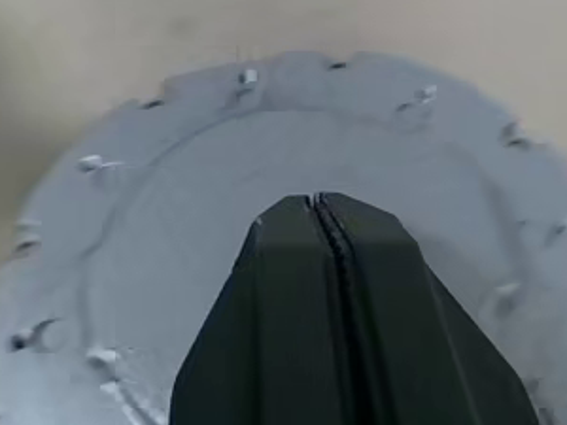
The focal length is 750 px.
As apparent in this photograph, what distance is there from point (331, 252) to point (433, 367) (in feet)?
0.06

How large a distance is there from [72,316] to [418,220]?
0.05 meters

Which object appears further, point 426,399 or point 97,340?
point 97,340

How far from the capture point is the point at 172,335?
0.337 ft

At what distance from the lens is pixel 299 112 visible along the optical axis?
0.12 meters

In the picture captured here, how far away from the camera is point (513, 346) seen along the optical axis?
102mm

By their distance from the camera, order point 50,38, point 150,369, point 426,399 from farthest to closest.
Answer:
point 50,38 > point 150,369 > point 426,399

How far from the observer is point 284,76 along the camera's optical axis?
0.402ft

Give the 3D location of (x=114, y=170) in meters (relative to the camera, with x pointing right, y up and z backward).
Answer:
(-0.026, 0.007, -0.116)

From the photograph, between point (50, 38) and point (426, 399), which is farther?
point (50, 38)

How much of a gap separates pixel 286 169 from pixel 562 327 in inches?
1.72

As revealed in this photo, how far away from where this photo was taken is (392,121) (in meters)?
0.12

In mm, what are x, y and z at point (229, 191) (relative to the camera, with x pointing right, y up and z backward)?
(-8, 3, -113)

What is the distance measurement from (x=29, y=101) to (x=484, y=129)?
0.11m

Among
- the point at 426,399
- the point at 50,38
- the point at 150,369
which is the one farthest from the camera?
the point at 50,38

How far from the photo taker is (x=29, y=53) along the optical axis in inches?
7.10

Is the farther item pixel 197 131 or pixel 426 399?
pixel 197 131

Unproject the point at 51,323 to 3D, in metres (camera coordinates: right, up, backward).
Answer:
(-0.033, -0.016, -0.106)

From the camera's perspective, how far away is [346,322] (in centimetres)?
7.0

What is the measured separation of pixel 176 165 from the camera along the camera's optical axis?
115mm

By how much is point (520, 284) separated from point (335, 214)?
0.101ft

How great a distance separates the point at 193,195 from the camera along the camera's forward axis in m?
0.11
